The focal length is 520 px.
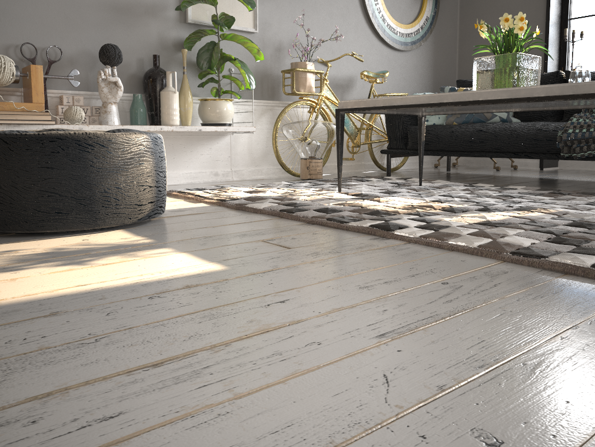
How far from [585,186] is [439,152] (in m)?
0.96

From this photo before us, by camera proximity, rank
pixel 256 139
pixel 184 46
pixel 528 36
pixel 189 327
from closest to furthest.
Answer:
pixel 189 327 < pixel 528 36 < pixel 184 46 < pixel 256 139

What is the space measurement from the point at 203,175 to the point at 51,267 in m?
2.42

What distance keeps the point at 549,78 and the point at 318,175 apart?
1.80 meters

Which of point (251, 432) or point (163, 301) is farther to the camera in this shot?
point (163, 301)

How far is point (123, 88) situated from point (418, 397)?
3.07 m

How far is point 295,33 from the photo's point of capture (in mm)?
4048

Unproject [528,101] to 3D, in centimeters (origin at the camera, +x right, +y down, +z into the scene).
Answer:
(86, -46, 192)

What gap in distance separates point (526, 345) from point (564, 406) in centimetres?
18

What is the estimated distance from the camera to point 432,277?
1.21 m

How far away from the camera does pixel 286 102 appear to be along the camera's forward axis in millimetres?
4044

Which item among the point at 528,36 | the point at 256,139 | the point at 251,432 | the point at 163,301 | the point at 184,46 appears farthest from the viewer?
the point at 256,139

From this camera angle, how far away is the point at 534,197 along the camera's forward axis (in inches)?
103

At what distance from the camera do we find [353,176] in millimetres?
3831

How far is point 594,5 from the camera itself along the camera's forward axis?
31.9 meters

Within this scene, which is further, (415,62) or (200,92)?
(415,62)

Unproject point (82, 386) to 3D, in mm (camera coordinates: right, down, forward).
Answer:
(-281, 212, 696)

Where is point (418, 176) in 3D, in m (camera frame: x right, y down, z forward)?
(0.97, -0.38, 4.15)

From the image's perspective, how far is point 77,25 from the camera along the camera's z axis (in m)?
3.03

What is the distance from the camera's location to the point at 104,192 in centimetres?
174

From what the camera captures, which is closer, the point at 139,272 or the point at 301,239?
the point at 139,272

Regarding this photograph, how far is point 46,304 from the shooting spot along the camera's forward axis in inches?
40.3

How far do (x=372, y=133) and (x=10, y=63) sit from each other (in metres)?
3.03
